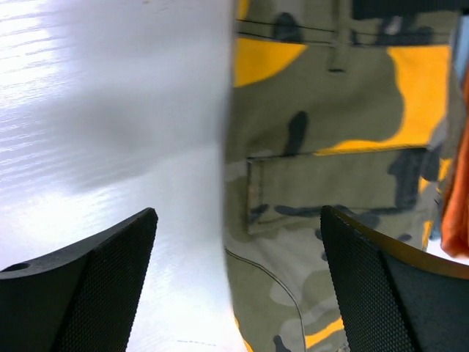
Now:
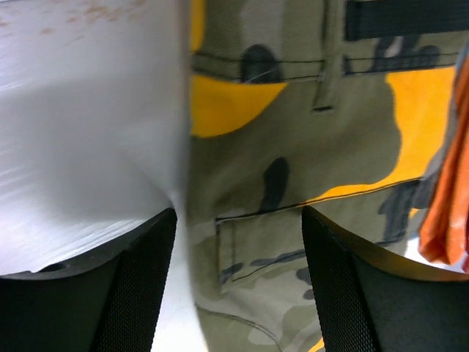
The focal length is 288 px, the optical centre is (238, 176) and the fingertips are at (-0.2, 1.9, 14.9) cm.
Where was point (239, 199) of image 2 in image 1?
[267, 141]
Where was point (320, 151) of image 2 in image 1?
[334, 108]
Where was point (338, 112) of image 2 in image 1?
[348, 75]
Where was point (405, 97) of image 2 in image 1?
[406, 68]
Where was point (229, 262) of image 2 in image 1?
[257, 201]
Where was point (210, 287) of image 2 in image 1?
[239, 226]
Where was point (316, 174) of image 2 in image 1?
[330, 128]
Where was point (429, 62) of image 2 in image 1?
[426, 40]
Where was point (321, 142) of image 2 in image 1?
[334, 100]
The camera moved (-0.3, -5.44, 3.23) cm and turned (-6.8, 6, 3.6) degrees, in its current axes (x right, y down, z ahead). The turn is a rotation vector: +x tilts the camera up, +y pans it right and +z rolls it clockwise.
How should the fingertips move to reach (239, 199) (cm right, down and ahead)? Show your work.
Match in image 1: (267, 141)
Lens distortion: small
Corrected for the turn = (267, 141) rotated by (6.8, -6, -3.6) degrees = (234, 105)
Shift in y = 105 − 199 = -94 px
Pixels from centre = 105 − 176 = -71 px
Depth = (focal length × move down − pixels from centre × move ahead) ÷ shift = (288 × (-5.44) − (-71) × 3.23) ÷ (-94) = (-1566.72 − (-229.33)) ÷ (-94) = -1337.39 ÷ (-94) = 14.2 cm
Right of the camera = (x − centre x) × depth ÷ focal length = (239 − 238) × 14.2 ÷ 288 = 0.0 cm
Down from the camera = (y − centre y) × depth ÷ focal length = (199 − 176) × 14.2 ÷ 288 = 1.1 cm
Offset = (right, down, depth) − fingertips = (0.0, 1.1, 14.2) − (-0.2, 1.9, 14.9) = (0.2, -0.8, -0.7) cm
Is that point where the fingertips would close? yes
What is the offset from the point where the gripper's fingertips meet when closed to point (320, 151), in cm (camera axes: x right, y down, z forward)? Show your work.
Match in image 1: (334, 108)
Lens distortion: small
Corrected for the turn = (334, 108) rotated by (6.8, -6, -3.6) degrees = (299, 68)
Shift in y = 68 − 151 = -83 px
Pixels from centre = 68 − 176 = -108 px
Depth = (focal length × move down − pixels from centre × move ahead) ÷ shift = (288 × (-5.44) − (-108) × 3.23) ÷ (-83) = (-1566.72 − (-348.84)) ÷ (-83) = -1217.88 ÷ (-83) = 14.7 cm
Right of the camera = (x − centre x) × depth ÷ focal length = (320 − 238) × 14.7 ÷ 288 = 4.2 cm
Down from the camera = (y − centre y) × depth ÷ focal length = (151 − 176) × 14.7 ÷ 288 = -1.3 cm
Offset = (right, down, depth) − fingertips = (4.2, -1.3, 14.7) − (-0.2, 1.9, 14.9) = (4.4, -3.2, -0.2) cm
Is that point where the fingertips would close? no
